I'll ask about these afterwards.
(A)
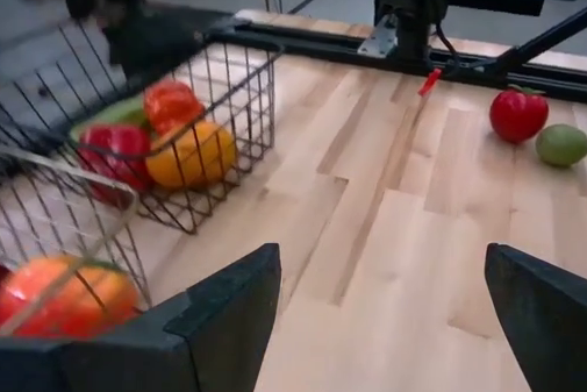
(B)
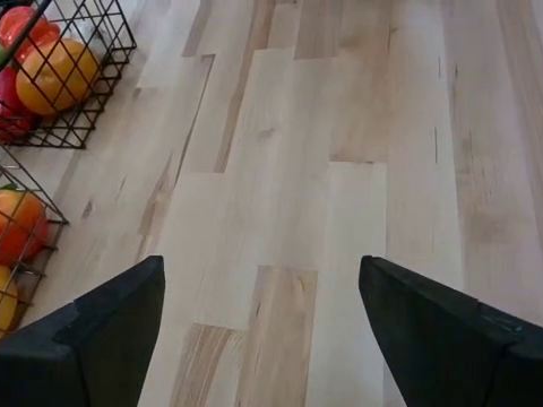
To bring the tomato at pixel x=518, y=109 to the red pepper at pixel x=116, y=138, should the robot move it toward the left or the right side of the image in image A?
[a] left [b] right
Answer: [a] left
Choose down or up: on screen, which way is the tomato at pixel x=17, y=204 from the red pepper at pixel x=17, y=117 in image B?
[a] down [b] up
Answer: [a] down
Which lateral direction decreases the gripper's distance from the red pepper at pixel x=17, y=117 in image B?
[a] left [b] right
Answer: [a] left
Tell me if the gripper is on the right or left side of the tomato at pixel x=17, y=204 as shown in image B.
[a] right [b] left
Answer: [a] right
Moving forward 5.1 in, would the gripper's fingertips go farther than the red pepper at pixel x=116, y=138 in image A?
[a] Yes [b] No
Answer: [b] No
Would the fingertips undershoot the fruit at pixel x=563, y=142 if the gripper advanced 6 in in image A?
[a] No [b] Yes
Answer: [b] Yes
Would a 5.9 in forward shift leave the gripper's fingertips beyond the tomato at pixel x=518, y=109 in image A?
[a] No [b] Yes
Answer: [a] No
